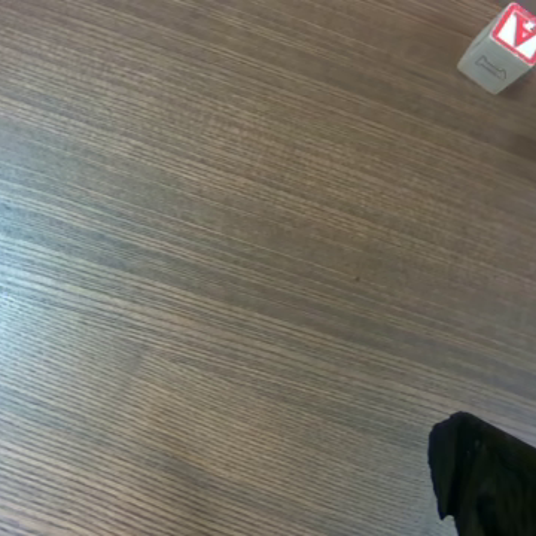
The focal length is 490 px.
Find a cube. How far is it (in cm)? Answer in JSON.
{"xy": [502, 54], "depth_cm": 26.7}
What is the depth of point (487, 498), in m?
0.081
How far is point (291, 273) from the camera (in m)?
0.253
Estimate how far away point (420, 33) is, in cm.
29.3
